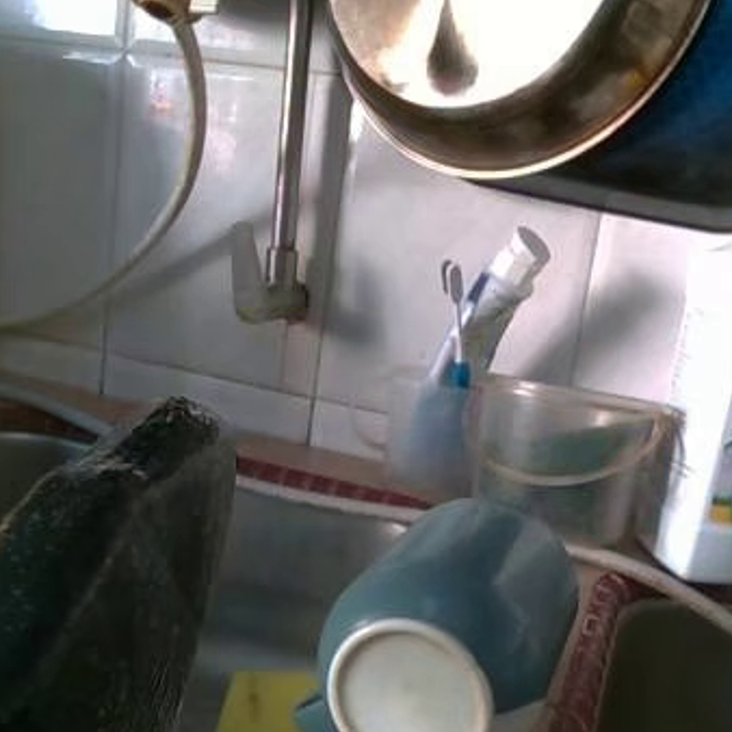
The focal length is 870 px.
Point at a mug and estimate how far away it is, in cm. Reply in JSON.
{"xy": [440, 648], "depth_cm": 27.1}
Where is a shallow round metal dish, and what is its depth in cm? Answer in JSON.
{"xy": [510, 27], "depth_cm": 50.3}
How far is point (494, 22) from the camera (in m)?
0.51
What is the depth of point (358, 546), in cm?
57.1
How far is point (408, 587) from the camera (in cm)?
29.4
